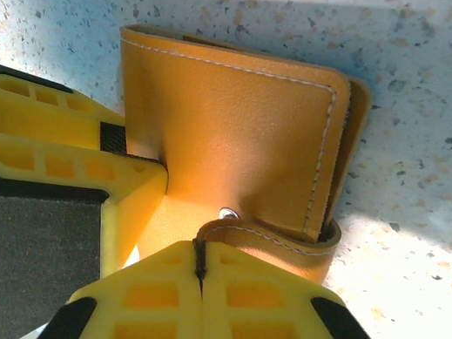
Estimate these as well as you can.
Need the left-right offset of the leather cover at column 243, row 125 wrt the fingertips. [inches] About 0.4 inches to the right.
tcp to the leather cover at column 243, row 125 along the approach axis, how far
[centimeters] 1.3 centimeters ahead.
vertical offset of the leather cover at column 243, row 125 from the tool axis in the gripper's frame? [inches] You'd move 1.4 inches up.
